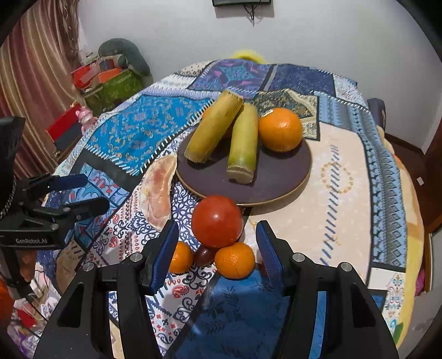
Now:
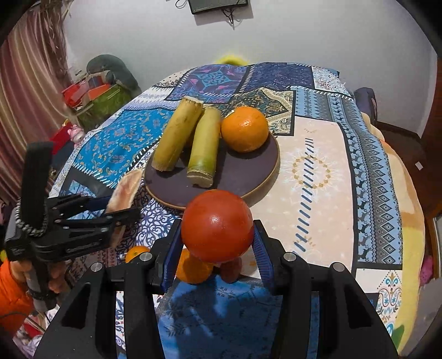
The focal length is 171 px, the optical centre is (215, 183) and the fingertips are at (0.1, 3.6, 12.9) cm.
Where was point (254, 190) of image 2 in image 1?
[292, 190]
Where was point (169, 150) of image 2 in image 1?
[205, 142]
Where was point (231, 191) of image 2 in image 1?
[268, 189]
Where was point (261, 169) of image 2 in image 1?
[296, 171]
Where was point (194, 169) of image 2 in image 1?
[236, 164]
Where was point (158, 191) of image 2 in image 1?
[193, 183]
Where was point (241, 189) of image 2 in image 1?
[277, 188]
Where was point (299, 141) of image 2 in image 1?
[325, 147]
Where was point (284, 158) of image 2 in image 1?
[312, 162]
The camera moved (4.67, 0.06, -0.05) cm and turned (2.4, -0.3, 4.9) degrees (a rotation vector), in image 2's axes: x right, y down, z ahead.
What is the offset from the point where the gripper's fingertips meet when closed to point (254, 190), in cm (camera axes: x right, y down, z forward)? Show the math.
Same point in image 1: (292, 190)
Lens distortion: too large to triangulate
Depth by eye ≈ 17.3 cm
Right of the camera = (x - centre x) * depth / focal length = (254 - 215) * 17.3 / 171 = 3.9 cm
Down from the camera = (y - centre y) * depth / focal length = (190 - 183) * 17.3 / 171 = 0.7 cm
From the fingertips = (right, down, depth) - fingertips = (3.9, 0.7, 17.3) - (0.1, 3.6, 12.9) = (3.8, -2.9, 4.4) cm
Would the fingertips close on that exact spot? no
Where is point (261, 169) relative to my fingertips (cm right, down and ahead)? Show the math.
Same point in image 1: (296, 171)
Lens distortion: too large to triangulate
Depth by eye ≈ 20.2 cm
Right of the camera = (x - centre x) * depth / focal length = (261 - 215) * 20.2 / 171 = 5.4 cm
Down from the camera = (y - centre y) * depth / focal length = (169 - 183) * 20.2 / 171 = -1.7 cm
From the fingertips = (right, down, depth) - fingertips = (5.4, -1.7, 20.2) - (0.1, 3.6, 12.9) = (5.3, -5.3, 7.3) cm
Would the fingertips close on that exact spot? no
